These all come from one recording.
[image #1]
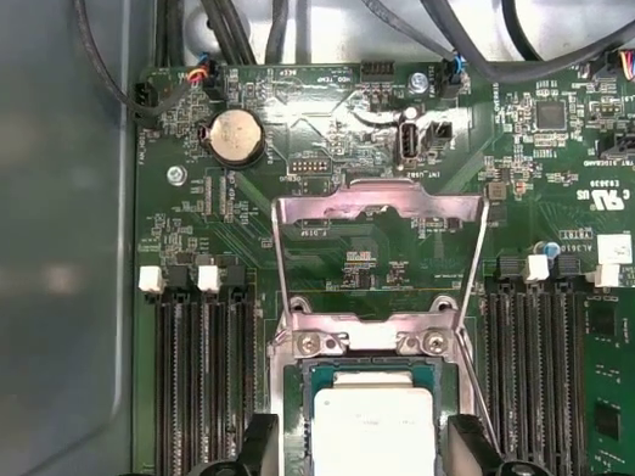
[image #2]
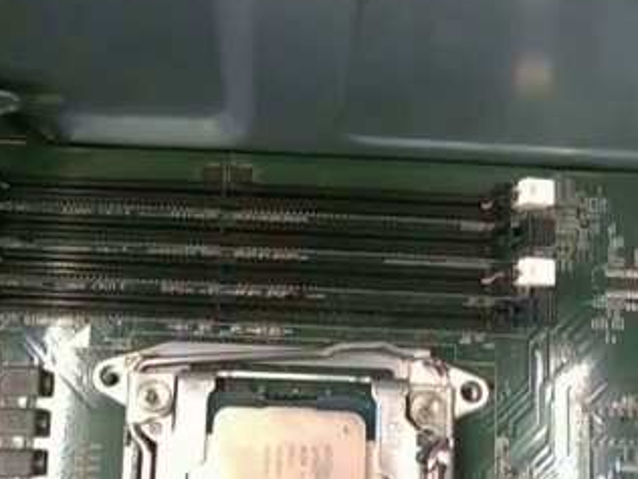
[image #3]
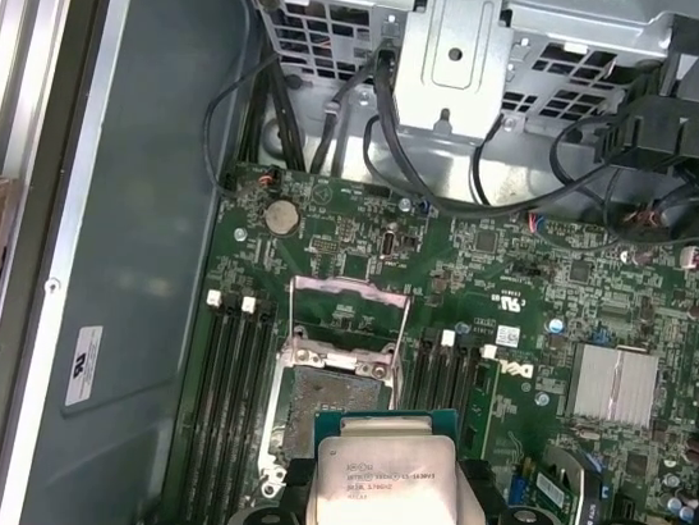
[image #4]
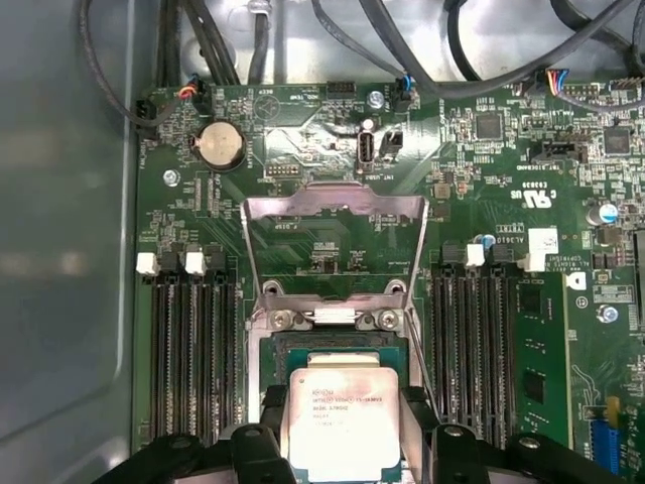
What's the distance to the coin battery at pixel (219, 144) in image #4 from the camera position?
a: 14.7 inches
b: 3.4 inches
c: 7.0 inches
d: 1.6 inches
c
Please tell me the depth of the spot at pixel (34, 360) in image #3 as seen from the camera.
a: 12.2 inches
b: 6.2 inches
b
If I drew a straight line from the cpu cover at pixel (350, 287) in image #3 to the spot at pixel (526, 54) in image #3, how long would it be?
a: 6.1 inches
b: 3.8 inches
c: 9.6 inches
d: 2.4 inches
a
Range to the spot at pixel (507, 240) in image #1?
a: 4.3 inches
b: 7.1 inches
b
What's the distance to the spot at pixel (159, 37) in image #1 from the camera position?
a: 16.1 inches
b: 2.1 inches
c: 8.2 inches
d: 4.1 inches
c
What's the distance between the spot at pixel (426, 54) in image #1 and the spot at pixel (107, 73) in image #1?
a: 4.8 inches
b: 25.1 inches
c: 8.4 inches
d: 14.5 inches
a
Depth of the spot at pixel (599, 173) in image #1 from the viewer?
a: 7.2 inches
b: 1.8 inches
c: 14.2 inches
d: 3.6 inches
a
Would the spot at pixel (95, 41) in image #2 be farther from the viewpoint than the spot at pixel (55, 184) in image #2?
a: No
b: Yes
a
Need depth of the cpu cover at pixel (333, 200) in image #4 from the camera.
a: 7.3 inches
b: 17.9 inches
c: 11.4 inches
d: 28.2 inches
a
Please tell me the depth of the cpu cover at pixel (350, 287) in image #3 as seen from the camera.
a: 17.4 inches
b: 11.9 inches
b
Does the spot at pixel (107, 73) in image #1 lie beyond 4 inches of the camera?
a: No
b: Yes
b
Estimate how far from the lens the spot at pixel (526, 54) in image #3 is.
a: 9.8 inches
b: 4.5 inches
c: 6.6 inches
a
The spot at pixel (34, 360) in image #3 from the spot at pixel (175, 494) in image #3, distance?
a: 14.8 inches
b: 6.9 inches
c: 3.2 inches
b
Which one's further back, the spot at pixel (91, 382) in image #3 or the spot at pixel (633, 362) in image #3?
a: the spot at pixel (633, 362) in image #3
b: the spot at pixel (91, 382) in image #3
a
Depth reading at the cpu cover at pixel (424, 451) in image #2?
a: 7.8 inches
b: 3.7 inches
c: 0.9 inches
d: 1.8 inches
a
